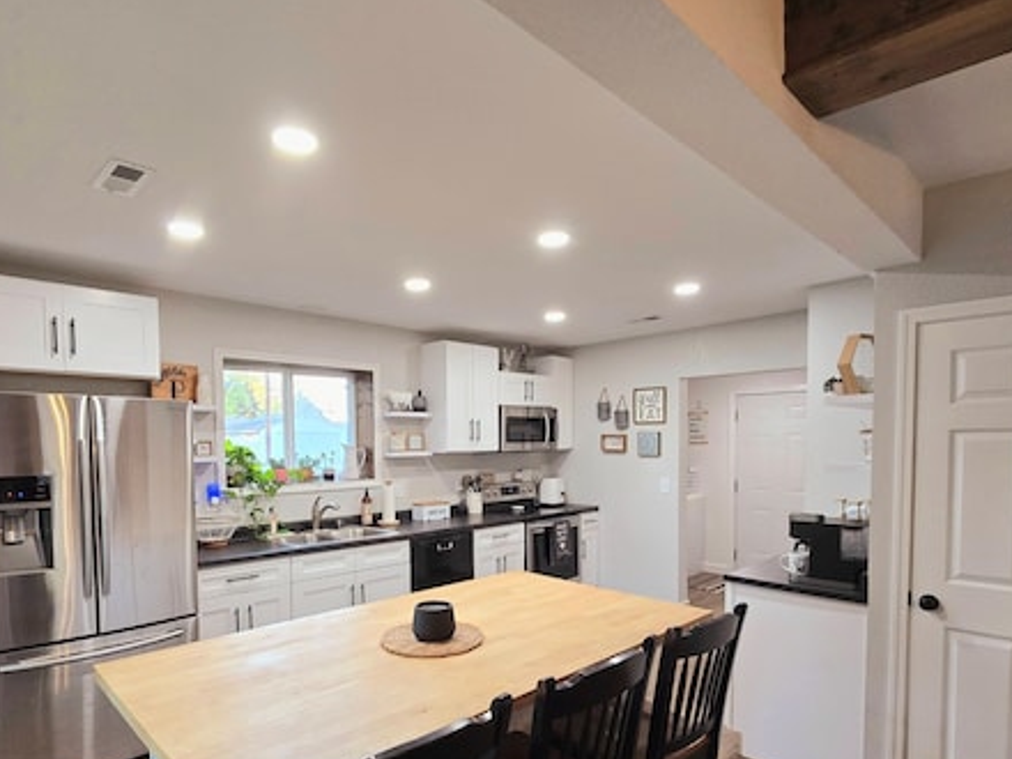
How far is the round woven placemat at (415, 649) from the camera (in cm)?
191.0
